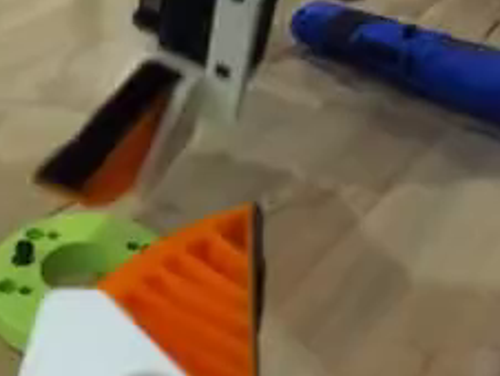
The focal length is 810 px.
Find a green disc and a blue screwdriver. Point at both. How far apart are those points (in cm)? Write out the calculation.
Green disc: pixel (71, 246), depth ≈ 39.9 cm
Blue screwdriver: pixel (494, 85), depth ≈ 53.2 cm
Difference in the image plane ≈ 26.9 cm
Depth difference = 53.2 − 39.9 = 13.3 cm
Straight-line distance = √(difference in the image plane² + depth difference²) = √(26.9² + 13.3²) = 30.0 cm
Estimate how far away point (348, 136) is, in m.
0.533
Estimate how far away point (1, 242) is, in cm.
42.5
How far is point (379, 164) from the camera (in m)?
0.510
